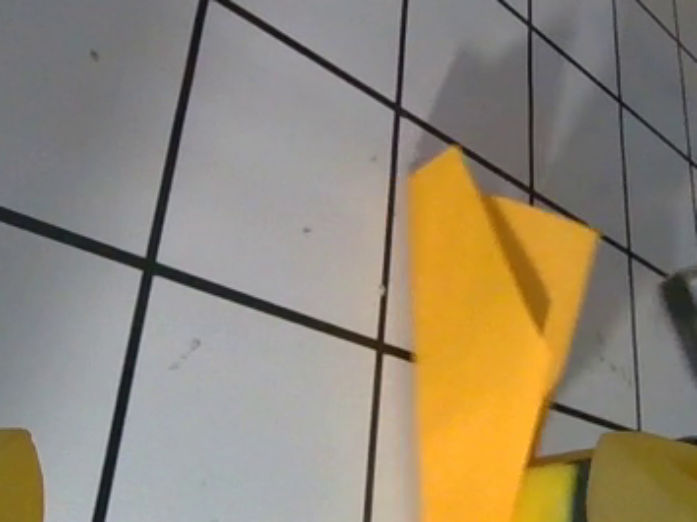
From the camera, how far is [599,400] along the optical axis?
39.9cm

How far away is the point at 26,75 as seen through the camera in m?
0.206

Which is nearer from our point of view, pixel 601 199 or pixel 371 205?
pixel 371 205

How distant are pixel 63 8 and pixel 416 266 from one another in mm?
161

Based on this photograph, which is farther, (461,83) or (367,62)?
(461,83)

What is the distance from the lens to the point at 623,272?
444 mm

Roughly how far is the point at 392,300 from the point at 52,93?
14.7 centimetres

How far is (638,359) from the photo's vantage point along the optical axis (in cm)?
43.7

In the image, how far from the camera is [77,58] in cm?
21.8

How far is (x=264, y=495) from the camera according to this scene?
0.795ft

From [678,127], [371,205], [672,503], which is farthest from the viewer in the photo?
[678,127]

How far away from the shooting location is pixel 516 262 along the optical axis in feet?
0.943

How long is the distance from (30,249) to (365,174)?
0.138 meters

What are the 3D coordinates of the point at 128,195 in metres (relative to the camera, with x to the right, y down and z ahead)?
(-0.064, -0.019, 0.224)

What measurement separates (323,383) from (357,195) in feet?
0.237

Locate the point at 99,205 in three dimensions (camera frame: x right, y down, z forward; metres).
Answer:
(-0.071, -0.016, 0.216)

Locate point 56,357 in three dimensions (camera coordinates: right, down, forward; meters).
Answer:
(-0.076, 0.025, 0.201)

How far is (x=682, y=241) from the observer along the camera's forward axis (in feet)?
1.681

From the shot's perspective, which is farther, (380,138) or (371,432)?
(380,138)

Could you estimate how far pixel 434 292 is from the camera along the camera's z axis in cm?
30.1

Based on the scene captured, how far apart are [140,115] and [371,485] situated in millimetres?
147

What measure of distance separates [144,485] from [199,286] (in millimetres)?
59

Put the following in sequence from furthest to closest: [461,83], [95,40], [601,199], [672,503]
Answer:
[601,199] → [461,83] → [95,40] → [672,503]
